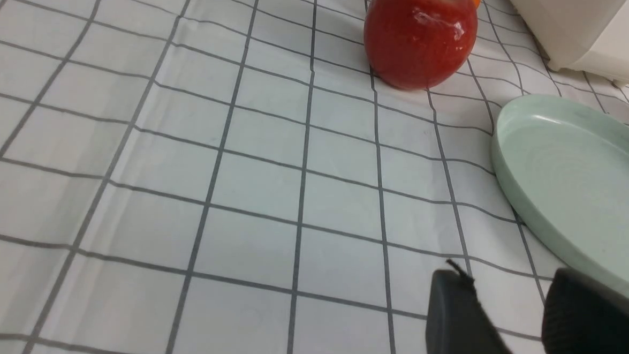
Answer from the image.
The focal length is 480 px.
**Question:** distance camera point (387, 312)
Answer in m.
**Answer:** The camera is 0.226 meters from point (387, 312).

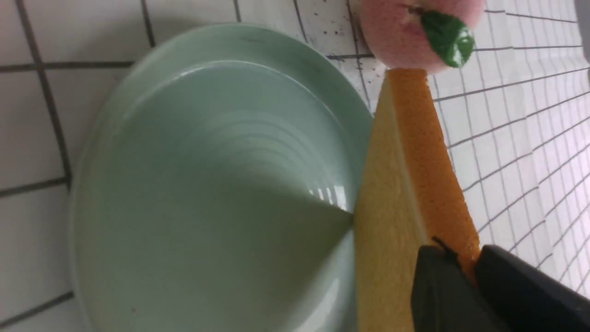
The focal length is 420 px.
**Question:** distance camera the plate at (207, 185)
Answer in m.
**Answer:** The camera is 0.185 meters from the plate at (207, 185).

